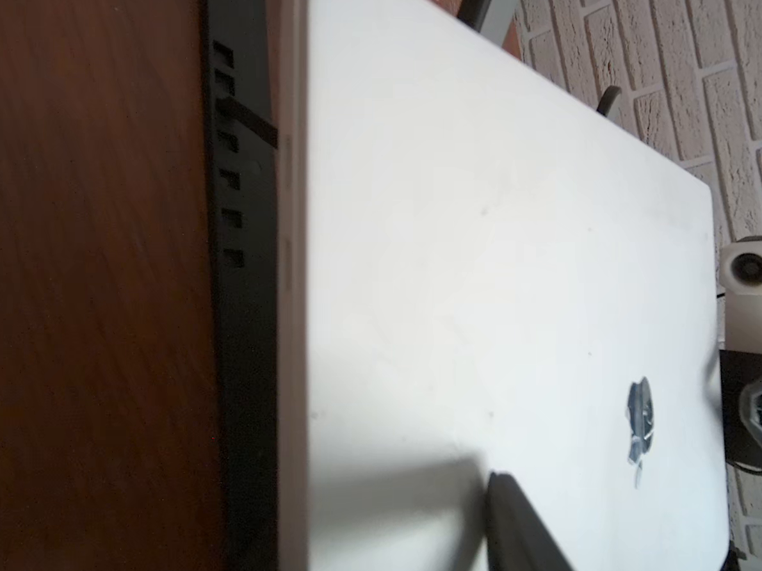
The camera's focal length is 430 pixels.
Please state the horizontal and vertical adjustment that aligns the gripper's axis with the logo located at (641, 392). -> Right by 8.9 cm, down by 3.0 cm.
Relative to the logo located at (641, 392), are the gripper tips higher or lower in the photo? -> Lower.
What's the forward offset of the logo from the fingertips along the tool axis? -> 5.9 cm.
